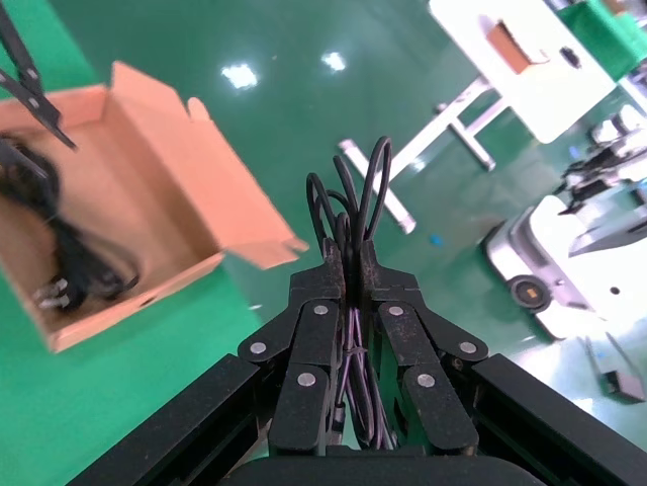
Say which is more distant from the camera: point (x=136, y=156) or point (x=444, y=467).
Answer:
Point (x=136, y=156).
So how far away from us is the box at (x=163, y=192) in this picture in cm? Round it.
Answer:
50 centimeters.
So how far away from us is point (x=465, y=24) in this picture in cm? Round it.
Answer:
139 centimeters.
How far away does point (x=571, y=237) sit from the point where this was shot in cm? Round it.
Answer:
192 centimeters.
Say how far point (x=220, y=37) is from the box at (x=163, y=192). Answer in cm. Round it.
Answer:
157 centimeters.
